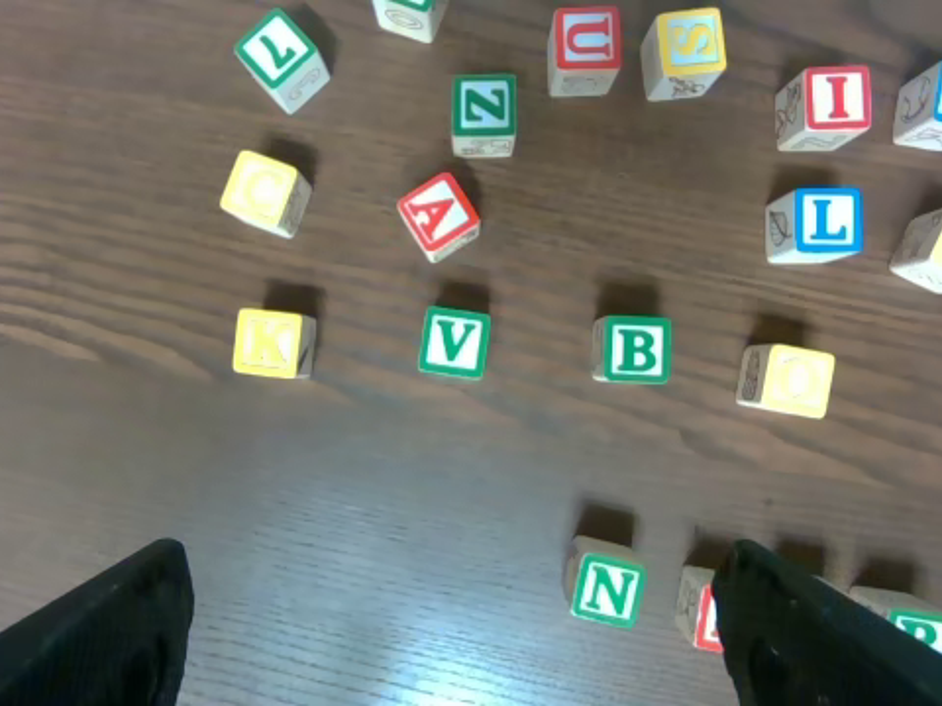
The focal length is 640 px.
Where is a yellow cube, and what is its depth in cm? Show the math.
Location: (785, 371)
Opposite edges: (780, 410), (791, 348)
Apparent span = √((791 - 780)² + (410 - 348)²) = 63 px
True span ≈ 2.9 cm
Depth = focal length · true span / apparent span = 640 · 2.9 / 63 = 29.5 cm
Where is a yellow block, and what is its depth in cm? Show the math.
Location: (271, 330)
Opposite edges: (264, 376), (271, 312)
Apparent span = √((271 - 264)² + (376 - 312)²) = 64 px
True span ≈ 3.0 cm
Depth = focal length · true span / apparent span = 640 · 3.0 / 64 = 30.0 cm
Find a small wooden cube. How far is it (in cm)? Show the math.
Location: (825, 97)
Opposite edges: (823, 67), (823, 150)
Apparent span = 150 - 67 = 83 px
True span ≈ 3.8 cm
Depth = focal length · true span / apparent span = 640 · 3.8 / 83 = 29.3 cm
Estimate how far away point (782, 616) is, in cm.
7.4
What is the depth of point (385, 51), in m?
0.328
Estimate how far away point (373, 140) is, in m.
0.327
